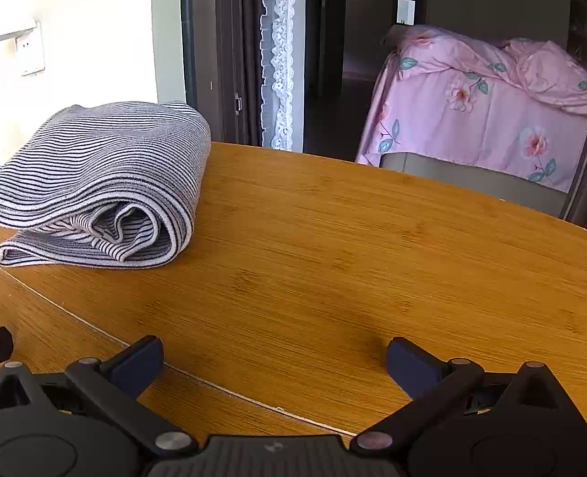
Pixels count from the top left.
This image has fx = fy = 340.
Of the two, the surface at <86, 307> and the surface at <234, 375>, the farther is the surface at <86, 307>.
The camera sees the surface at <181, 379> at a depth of 14.2 cm.
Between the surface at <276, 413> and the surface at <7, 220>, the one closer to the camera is the surface at <276, 413>.
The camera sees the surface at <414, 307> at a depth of 18.4 cm.
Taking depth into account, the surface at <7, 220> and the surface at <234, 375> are 18.1 cm apart.
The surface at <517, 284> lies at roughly 19.7 cm from the camera.
